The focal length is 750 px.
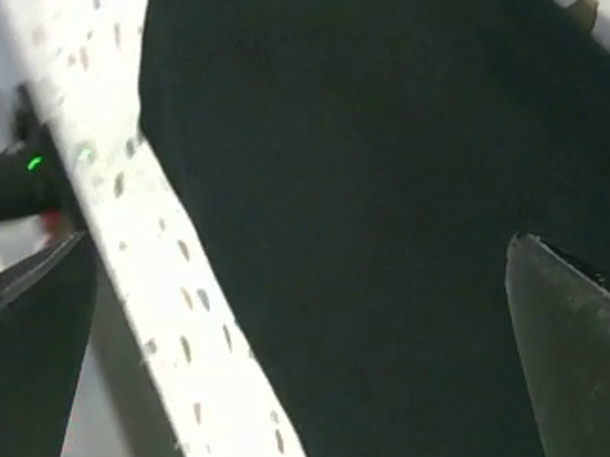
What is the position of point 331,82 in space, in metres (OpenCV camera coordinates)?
(0.009, -0.049, 0.244)

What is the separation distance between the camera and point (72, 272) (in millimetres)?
133

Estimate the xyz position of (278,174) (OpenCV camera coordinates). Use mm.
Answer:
(-10, -21, 291)

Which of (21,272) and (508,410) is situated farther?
(508,410)

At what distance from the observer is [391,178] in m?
0.233

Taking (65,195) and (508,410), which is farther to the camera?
(65,195)

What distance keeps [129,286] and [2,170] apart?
0.589 feet

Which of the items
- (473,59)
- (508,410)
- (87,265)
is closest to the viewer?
(87,265)

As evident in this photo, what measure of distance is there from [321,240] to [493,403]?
0.295 ft

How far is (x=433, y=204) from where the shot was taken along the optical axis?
0.718 feet

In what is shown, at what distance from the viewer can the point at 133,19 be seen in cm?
43.0

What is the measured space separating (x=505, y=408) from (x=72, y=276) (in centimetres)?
13.3

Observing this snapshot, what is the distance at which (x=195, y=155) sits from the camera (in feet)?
1.141

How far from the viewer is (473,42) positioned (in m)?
0.188

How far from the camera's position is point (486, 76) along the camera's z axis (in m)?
0.187

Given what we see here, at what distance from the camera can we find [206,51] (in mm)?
310

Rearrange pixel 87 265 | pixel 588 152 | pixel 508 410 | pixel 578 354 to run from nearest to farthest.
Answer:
pixel 578 354
pixel 87 265
pixel 588 152
pixel 508 410

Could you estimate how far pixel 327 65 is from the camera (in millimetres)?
243

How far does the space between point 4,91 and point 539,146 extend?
2.125 feet

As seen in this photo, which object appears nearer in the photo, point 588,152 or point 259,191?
point 588,152

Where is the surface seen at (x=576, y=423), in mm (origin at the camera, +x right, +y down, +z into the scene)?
(42, 30, 117)

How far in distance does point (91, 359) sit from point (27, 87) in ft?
0.854

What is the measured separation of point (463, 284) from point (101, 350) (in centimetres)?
48.0
